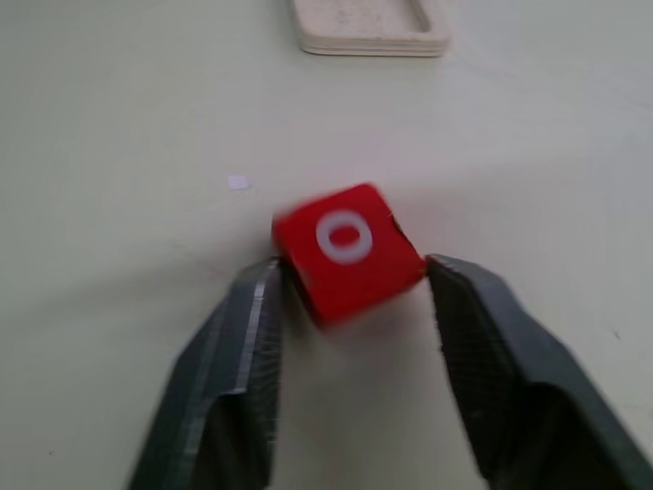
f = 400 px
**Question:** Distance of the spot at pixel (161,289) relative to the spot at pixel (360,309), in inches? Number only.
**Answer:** 2.0

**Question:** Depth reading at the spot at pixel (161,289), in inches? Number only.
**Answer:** 4.0

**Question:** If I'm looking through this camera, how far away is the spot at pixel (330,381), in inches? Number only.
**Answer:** 3.8

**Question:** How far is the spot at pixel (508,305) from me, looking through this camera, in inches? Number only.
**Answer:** 2.8

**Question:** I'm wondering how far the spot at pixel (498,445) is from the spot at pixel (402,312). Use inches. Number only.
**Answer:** 1.8

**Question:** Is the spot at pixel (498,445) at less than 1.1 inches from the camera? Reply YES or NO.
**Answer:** NO

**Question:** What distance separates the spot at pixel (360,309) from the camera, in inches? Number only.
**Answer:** 3.8

